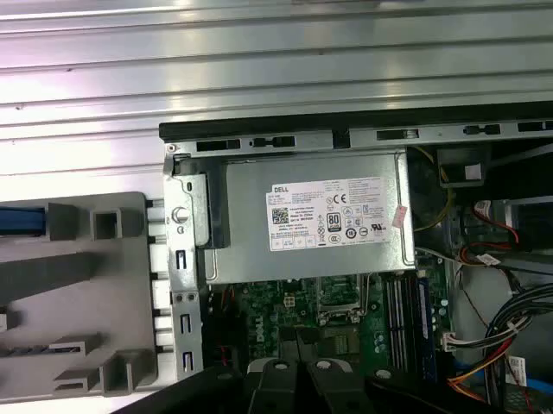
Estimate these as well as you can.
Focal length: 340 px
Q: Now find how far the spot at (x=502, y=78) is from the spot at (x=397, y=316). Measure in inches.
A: 11.7
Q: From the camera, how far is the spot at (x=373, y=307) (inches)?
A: 14.2
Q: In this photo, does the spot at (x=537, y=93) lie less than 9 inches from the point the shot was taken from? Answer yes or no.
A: no
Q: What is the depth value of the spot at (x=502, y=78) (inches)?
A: 15.3
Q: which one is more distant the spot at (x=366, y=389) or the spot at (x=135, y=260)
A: spot at (x=135, y=260)
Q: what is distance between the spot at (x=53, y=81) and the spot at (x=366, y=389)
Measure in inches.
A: 17.2
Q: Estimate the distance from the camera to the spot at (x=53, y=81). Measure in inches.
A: 14.9
